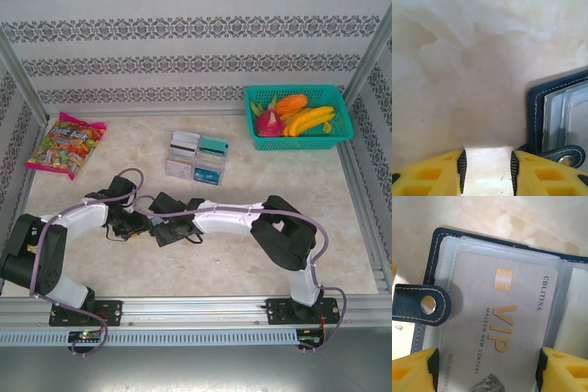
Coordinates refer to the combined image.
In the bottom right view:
**From this vantage point, how far off is the card holder at (436, 249)? (in cm) Digits only.**
9.9

**Is the surface at (421, 345) located more distant from the camera compared to the surface at (400, 376)?**
Yes

**Estimate how far from the lens the white-grey VIP card at (506, 318) is. (in cm) Digits only.**
8.6

**What's the depth of the surface at (560, 281) in this frame? (in cm) Digits only.**
9.6

**Estimate how far the surface at (421, 345) lies from the card holder at (436, 249) in the physical scene. (in cm) Digits only.**
6.3

**Find the distance between the surface at (399, 242) and the camera. (in cm) Digits only.**
10.4

